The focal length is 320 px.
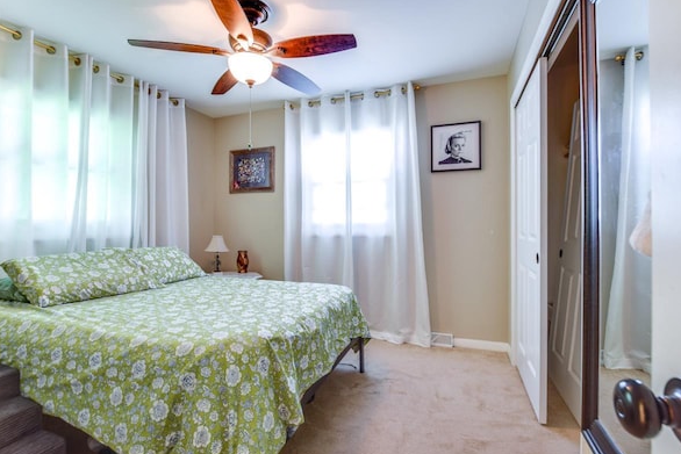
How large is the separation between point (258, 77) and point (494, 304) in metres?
2.73

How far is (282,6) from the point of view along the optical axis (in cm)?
195

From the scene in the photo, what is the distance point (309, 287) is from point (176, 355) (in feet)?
4.21

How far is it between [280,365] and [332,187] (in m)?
2.28

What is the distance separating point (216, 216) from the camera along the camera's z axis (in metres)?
4.06

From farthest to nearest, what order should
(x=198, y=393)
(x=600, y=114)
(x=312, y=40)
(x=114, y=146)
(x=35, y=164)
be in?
1. (x=114, y=146)
2. (x=35, y=164)
3. (x=312, y=40)
4. (x=198, y=393)
5. (x=600, y=114)

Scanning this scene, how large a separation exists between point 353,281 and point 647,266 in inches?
112

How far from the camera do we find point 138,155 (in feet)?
9.53

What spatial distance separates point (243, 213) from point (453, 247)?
2.46m

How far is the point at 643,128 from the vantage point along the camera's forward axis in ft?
2.01

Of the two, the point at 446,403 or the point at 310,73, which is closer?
the point at 446,403

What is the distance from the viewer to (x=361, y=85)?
318 centimetres

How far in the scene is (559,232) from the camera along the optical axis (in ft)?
7.58

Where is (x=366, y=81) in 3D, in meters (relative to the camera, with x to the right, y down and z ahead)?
(0.25, -1.40, 3.10)

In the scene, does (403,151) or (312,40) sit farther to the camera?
(403,151)

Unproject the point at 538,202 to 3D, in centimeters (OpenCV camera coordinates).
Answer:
(114, -14, 189)

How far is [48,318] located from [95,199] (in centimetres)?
137

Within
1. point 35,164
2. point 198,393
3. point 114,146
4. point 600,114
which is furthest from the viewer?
point 114,146

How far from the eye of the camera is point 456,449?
5.54 feet

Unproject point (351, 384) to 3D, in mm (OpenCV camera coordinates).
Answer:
(77, 1156, 2360)

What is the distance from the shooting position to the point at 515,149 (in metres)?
2.57

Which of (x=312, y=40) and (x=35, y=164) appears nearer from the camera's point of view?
(x=312, y=40)

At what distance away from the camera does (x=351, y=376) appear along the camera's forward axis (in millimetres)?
2487
